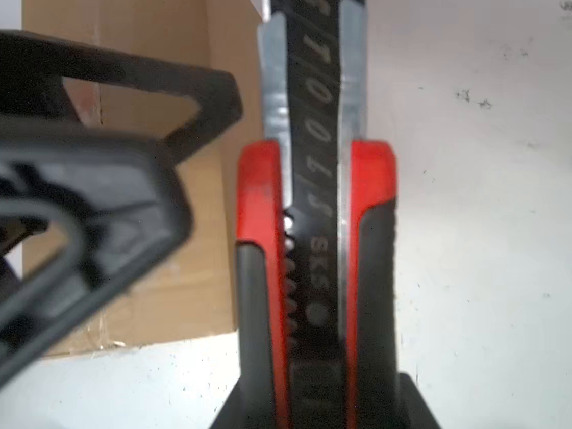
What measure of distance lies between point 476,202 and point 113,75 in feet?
0.911

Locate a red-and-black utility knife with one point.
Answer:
[315,238]

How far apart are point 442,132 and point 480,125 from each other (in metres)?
0.033

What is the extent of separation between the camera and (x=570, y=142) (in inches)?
10.22

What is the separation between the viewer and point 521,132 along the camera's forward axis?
273 millimetres

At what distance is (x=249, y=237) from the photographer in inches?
2.46

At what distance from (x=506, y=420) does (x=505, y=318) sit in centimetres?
7.4

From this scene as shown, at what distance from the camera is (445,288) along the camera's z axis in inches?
11.20

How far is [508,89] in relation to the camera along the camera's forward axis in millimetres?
279

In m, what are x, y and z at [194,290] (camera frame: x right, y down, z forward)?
(-0.044, 0.034, 0.178)

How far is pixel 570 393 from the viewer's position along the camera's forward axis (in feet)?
0.813

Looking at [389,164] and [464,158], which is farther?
[464,158]

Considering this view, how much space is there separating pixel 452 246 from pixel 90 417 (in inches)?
15.61

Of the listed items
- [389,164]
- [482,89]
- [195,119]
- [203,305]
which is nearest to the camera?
[389,164]

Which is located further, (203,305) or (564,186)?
(564,186)

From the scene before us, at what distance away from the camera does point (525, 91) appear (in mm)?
274

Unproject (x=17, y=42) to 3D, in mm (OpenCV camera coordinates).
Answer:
(-82, -51, 114)

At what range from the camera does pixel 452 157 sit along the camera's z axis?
0.291m
